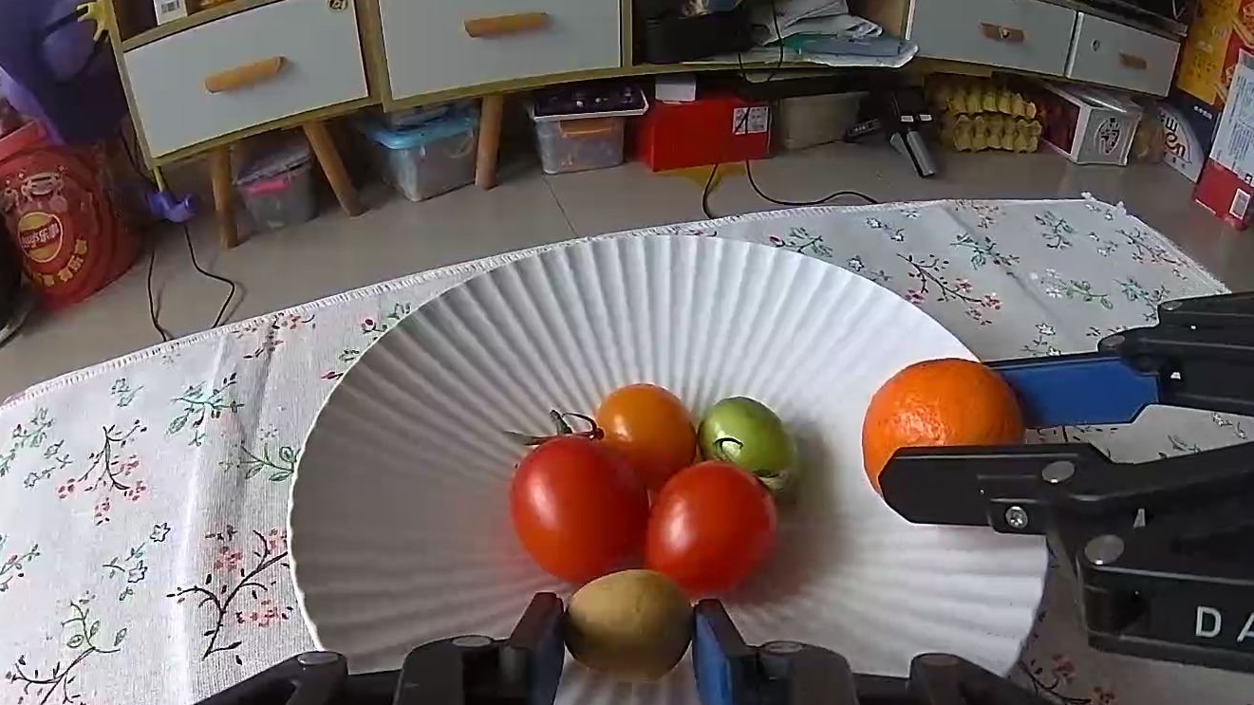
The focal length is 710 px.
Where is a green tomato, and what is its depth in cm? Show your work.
Pixel: (748, 443)
Opposite edges: (702, 416), (798, 463)
Span in the image = sqrt((798 - 702)^2 + (463 - 416)^2) = 107 px
Real span: about 3.2 cm
Distance = focal length * real span / span in the image = 710 * 3.2 / 107 = 21.2 cm
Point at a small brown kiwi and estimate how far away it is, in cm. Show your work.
Pixel: (627, 623)
Opposite edges: (627, 681), (632, 570)
Span in the image = sqrt((632 - 627)^2 + (681 - 570)^2) = 111 px
Real span: about 2.4 cm
Distance = focal length * real span / span in the image = 710 * 2.4 / 111 = 15.4 cm
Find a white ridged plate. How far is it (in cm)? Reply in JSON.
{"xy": [421, 391], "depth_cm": 21.9}
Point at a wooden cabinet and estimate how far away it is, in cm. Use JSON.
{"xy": [496, 30], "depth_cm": 88.5}
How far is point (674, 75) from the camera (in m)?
1.046
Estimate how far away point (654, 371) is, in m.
0.243
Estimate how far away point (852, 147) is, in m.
1.226
